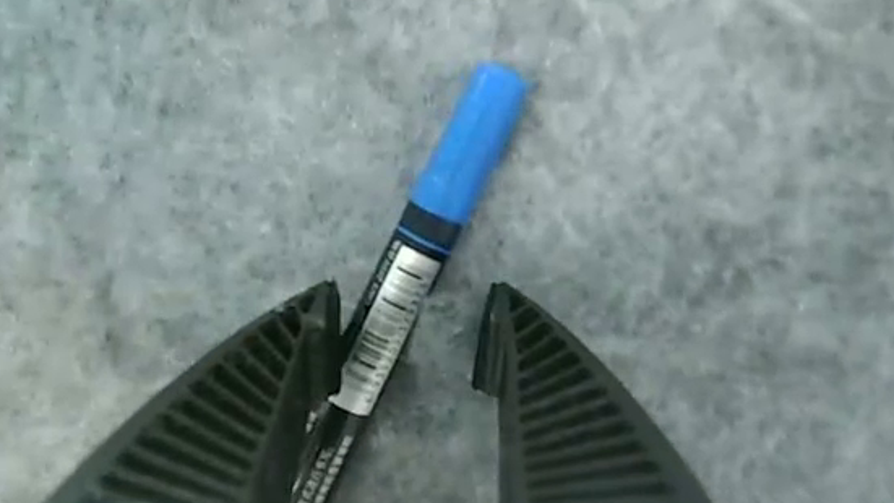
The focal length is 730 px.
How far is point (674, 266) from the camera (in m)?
0.116
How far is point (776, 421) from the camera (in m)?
0.113
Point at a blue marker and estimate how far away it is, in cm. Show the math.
Position in the image: (466, 146)
Opposite edges: (359, 305), (411, 332)
Size in the image = √((411 − 359)² + (332 − 305)²) = 59 px
Real size ≈ 1.0 cm
Depth = focal length × real size ÷ size in the image = 730 × 1.0 ÷ 59 = 12.4 cm
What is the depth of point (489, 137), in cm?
11.4
